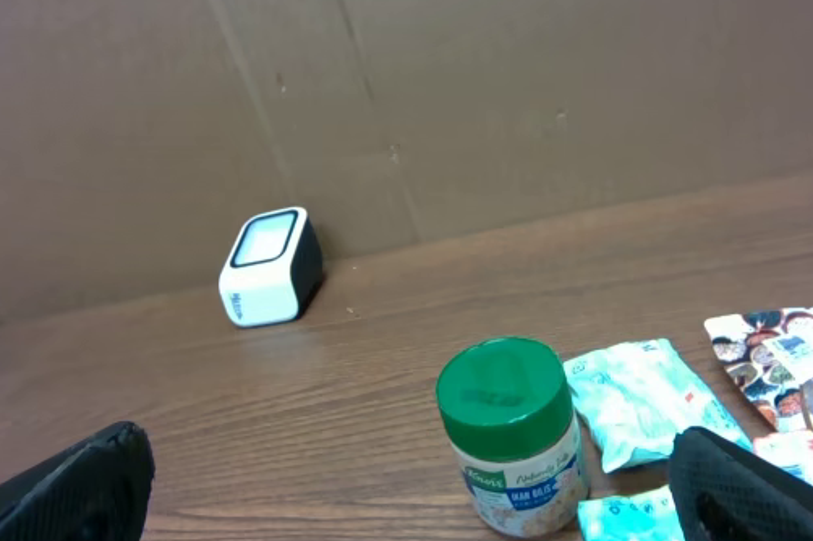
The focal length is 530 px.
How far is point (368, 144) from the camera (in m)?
0.62
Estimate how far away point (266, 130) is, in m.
0.63
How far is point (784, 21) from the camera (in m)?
0.48
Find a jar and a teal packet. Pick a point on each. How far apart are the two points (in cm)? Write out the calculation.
Jar: pixel (502, 389), depth ≈ 25.6 cm
Teal packet: pixel (643, 397), depth ≈ 30.0 cm
Offset in the image plane ≈ 8.9 cm
Depth offset = 30.0 - 25.6 = 4.4 cm
Distance = √(offset in the image plane² + depth offset²) = √(8.9² + 4.4²) = 9.9 cm
